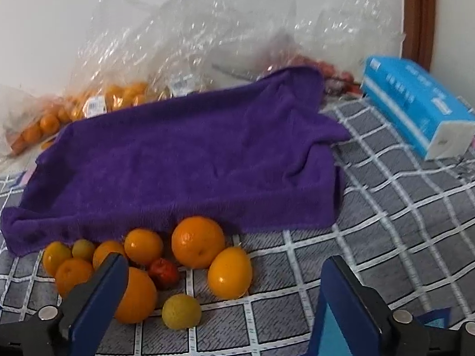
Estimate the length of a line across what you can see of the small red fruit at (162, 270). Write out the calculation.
Actual size ≈ 2.5 cm
Edges: (156, 260), (173, 287)
Apparent size = √((173 - 156)² + (287 - 260)²) = 32 px
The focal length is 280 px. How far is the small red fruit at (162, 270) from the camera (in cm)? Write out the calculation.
Distance = focal length · actual size / apparent size = 280 · 2.5 / 32 = 21.9 cm
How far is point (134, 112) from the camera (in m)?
0.377
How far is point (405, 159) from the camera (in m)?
0.248
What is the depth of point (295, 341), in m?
0.163
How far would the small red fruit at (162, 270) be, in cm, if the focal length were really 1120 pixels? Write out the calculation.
Distance = focal length · actual size / apparent size = 1120 · 2.5 / 32 = 87.5 cm
